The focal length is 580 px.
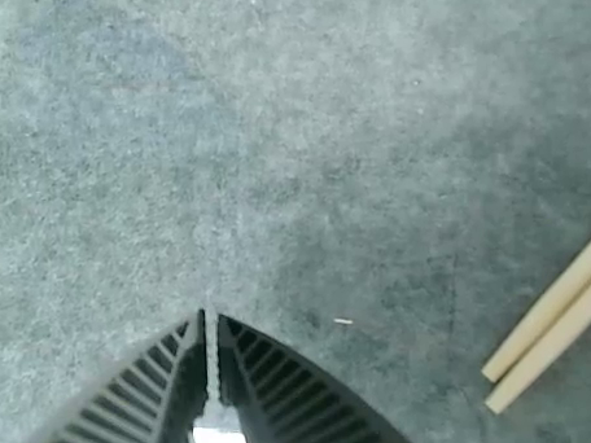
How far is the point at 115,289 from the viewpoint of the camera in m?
0.17

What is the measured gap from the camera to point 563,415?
14.2 cm

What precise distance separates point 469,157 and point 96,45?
0.376 ft

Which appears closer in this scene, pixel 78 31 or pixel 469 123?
pixel 469 123

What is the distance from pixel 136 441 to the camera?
8.8 centimetres

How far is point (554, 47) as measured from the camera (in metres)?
0.15

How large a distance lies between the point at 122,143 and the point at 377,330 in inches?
3.60

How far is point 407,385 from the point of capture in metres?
0.15

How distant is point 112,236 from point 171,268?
0.02 m

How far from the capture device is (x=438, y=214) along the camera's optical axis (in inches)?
6.00

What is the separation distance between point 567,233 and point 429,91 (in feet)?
0.16

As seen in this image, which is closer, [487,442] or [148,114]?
[487,442]

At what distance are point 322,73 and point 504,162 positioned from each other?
0.05 m

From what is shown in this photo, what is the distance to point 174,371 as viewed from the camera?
0.10m

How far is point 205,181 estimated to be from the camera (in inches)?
6.53

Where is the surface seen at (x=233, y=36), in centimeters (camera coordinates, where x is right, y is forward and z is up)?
(-1.8, 16.9, 5.3)

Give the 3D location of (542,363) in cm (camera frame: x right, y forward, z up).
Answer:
(5.8, 14.3, -3.4)

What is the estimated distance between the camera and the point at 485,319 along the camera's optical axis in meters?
0.15

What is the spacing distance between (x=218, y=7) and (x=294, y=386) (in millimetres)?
117

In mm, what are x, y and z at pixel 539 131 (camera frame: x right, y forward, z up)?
(60, 150, 22)

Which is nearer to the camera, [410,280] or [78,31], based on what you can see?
[410,280]
